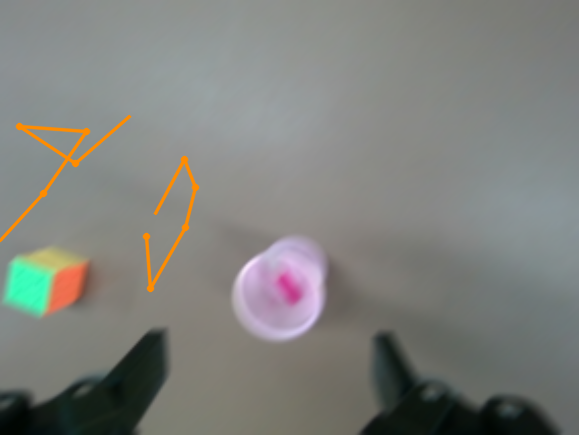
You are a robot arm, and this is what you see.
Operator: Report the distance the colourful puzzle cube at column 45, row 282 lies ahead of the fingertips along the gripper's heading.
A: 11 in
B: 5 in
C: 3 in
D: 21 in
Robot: A
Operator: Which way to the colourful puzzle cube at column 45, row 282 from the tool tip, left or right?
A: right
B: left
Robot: B
